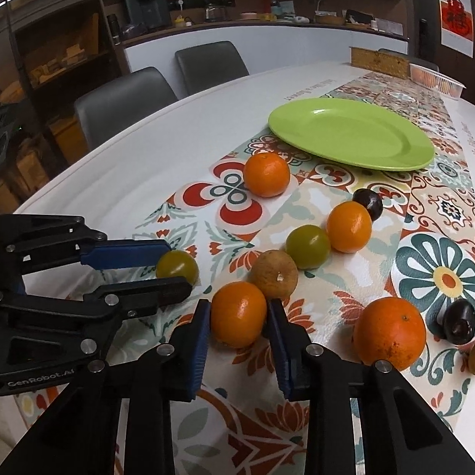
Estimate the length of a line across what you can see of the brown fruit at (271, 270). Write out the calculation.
Physical size: about 2.7 cm
Opposite edges: (258, 257), (293, 291)
Size in the image = sqrt((293 - 258)^2 + (291 - 257)^2) = 49 px
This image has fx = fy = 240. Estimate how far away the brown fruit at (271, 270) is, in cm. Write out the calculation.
Distance from the camera = focal length * physical size / size in the image = 240 * 2.7 / 49 = 13.2 cm
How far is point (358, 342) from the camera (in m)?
0.094
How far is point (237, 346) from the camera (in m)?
0.107
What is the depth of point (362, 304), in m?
0.123
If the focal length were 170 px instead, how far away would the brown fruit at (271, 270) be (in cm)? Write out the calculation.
Distance from the camera = focal length * physical size / size in the image = 170 * 2.7 / 49 = 9.4 cm
